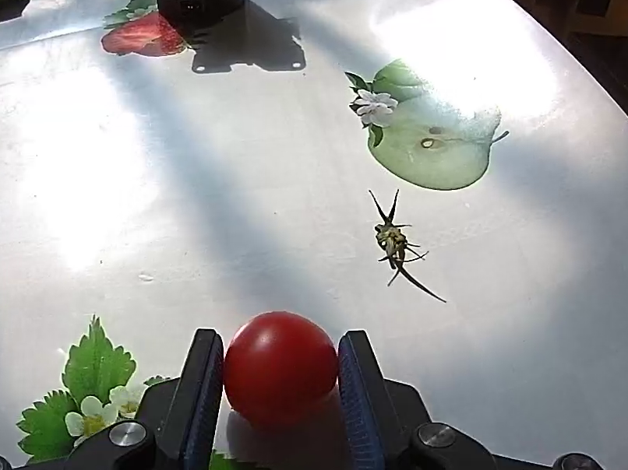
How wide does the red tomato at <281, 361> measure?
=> 1.1 in.
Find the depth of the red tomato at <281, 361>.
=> 4.5 in.
